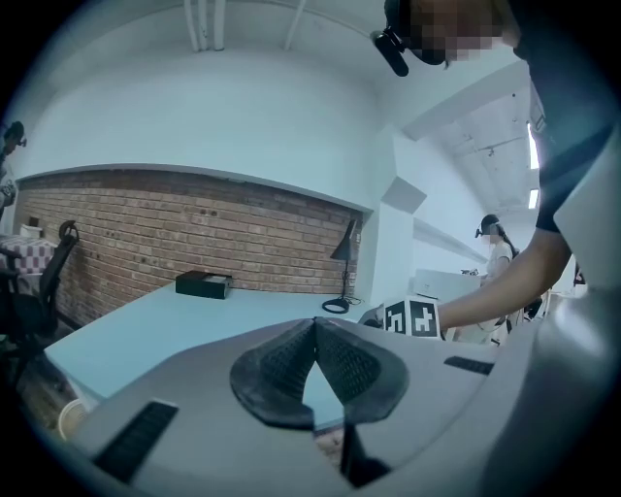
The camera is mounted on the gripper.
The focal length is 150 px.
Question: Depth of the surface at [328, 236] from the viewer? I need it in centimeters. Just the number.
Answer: 105.7

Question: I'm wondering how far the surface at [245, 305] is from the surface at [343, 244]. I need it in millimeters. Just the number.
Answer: 593

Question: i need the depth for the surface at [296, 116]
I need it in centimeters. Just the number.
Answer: 82.6

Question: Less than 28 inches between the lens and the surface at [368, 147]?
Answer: No.

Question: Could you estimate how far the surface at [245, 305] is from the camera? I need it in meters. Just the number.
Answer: 0.634

